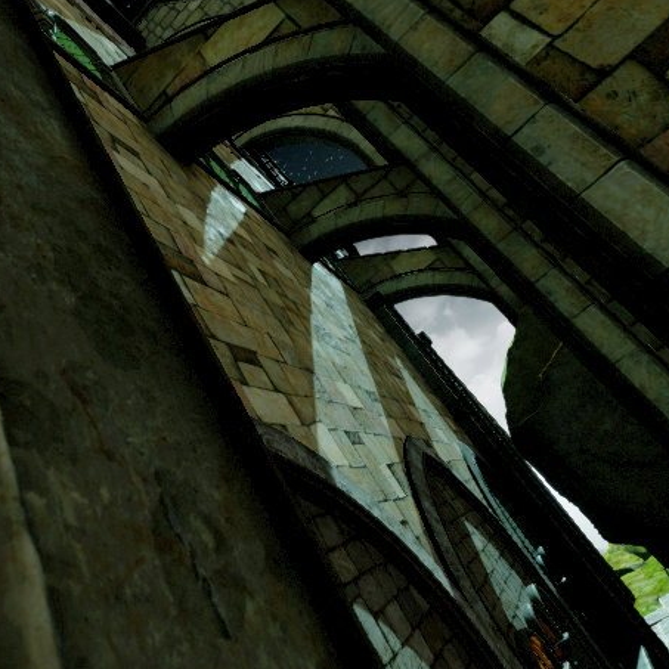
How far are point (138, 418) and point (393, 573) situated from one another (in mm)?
3406

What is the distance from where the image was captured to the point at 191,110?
658 cm

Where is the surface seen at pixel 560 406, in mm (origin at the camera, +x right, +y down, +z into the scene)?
(4689, 1534, 10045)

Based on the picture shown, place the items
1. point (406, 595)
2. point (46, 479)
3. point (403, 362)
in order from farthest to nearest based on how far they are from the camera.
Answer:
point (403, 362) > point (406, 595) > point (46, 479)

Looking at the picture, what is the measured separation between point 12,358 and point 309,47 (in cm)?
633

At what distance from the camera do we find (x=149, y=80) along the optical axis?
7.18 meters

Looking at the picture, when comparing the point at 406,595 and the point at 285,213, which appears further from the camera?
the point at 285,213

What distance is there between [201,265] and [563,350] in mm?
8576

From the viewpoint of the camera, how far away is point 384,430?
6.03m

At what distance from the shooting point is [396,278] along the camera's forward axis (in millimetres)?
14191

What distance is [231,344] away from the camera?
3923 mm

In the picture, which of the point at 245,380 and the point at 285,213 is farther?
the point at 285,213

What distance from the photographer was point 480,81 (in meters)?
4.72

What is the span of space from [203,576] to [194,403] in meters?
0.35

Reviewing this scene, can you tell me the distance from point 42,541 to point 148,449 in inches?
9.2

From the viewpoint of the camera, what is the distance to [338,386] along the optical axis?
5.72 metres

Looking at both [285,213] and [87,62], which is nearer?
[87,62]

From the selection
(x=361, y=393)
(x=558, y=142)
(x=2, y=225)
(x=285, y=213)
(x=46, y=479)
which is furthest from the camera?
(x=285, y=213)

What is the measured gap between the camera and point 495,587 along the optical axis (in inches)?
216

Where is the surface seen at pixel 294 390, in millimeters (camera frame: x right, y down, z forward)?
(-382, 534, 4397)

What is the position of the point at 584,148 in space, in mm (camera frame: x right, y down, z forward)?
(2104, -1567, 4169)

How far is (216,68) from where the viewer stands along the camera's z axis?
6565 mm

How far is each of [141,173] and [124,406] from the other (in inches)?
201
